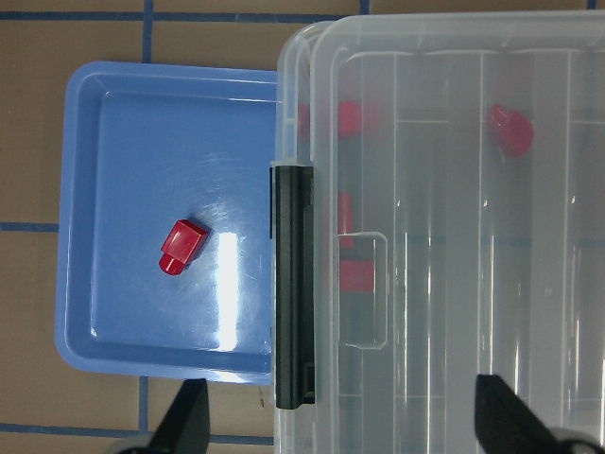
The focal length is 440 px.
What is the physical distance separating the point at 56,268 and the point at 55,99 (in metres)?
0.188

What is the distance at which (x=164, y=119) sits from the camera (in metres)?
0.481

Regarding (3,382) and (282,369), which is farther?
(3,382)

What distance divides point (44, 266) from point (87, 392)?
15.1 cm

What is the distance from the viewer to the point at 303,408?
317 mm

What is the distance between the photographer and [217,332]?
48.9cm

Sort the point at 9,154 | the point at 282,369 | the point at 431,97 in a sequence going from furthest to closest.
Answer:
the point at 9,154
the point at 431,97
the point at 282,369

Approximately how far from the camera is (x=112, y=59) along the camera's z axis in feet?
1.584

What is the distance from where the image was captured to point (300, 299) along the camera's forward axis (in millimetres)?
307

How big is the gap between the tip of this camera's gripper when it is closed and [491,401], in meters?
0.052

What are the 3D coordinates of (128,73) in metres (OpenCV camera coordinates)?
(-0.183, -0.161, 0.454)

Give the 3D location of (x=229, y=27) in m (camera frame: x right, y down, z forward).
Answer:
(-0.083, -0.219, 0.477)

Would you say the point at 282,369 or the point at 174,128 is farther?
the point at 174,128

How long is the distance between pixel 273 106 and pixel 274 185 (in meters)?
0.200

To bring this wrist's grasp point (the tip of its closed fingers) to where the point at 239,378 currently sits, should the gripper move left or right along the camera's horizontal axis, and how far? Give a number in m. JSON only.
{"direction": "left", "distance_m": 0.081}

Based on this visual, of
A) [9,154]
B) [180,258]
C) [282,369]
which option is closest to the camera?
[282,369]

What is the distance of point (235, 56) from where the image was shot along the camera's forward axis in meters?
0.478

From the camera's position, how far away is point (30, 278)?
1.626 feet

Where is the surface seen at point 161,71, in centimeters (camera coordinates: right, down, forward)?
(-14.9, -16.3, 45.4)

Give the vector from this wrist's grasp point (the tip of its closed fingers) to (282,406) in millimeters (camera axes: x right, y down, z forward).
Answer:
(-28, 67, 147)

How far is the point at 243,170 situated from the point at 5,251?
28.7cm

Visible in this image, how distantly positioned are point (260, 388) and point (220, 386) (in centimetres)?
4.5

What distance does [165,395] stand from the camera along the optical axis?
19.50 inches

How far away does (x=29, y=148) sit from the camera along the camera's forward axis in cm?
49.0

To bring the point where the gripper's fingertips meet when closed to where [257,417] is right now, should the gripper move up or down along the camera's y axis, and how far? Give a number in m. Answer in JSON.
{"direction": "down", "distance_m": 0.154}

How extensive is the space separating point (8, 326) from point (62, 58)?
31.0 cm

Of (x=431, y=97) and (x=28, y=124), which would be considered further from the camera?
(x=28, y=124)
